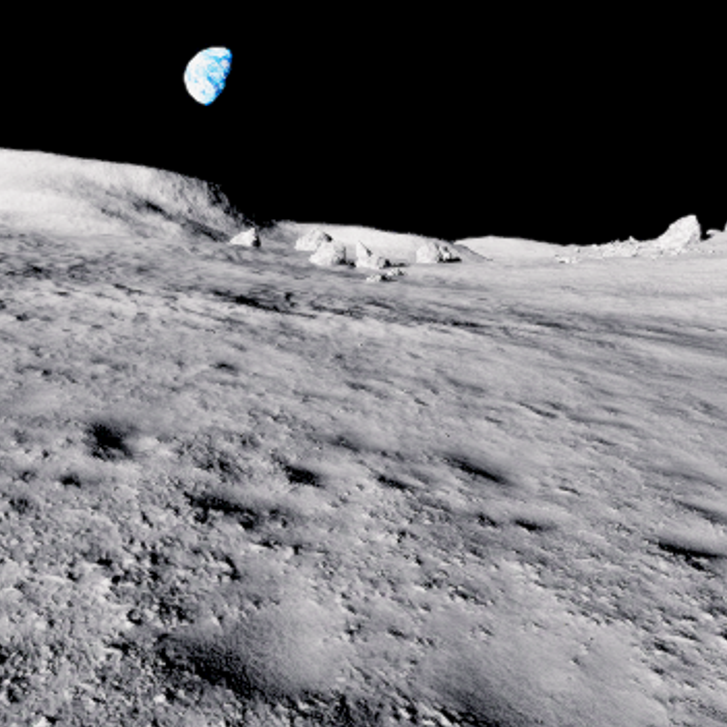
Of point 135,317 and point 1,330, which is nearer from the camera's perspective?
point 1,330

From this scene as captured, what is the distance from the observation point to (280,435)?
821cm

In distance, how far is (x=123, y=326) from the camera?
15.0m

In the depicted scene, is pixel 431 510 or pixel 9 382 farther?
pixel 9 382

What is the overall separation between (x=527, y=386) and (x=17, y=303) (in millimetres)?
12462

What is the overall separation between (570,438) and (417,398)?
2534mm

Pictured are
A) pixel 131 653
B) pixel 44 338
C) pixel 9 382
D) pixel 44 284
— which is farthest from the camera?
pixel 44 284

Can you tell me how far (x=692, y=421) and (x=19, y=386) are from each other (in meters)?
9.69

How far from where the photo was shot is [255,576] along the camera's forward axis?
16.5ft

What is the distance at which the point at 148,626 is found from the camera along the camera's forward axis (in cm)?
443

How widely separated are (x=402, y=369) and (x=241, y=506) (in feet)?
21.9

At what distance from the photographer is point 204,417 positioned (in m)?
8.74

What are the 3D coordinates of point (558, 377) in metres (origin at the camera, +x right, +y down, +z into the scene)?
(3.83, 0.26, 12.69)

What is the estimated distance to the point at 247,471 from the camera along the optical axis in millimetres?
7028

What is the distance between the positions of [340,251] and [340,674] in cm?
5298

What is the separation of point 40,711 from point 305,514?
2629 millimetres

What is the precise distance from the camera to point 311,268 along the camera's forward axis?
5065 centimetres

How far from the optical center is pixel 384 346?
1489 centimetres

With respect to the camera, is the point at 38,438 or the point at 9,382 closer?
the point at 38,438

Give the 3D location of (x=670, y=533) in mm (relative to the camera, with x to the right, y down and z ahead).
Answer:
(2858, 1556, 6091)

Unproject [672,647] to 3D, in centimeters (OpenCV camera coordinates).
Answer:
(203, 182, 438)

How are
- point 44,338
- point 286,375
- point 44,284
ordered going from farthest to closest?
1. point 44,284
2. point 44,338
3. point 286,375

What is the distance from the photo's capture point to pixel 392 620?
4579 mm
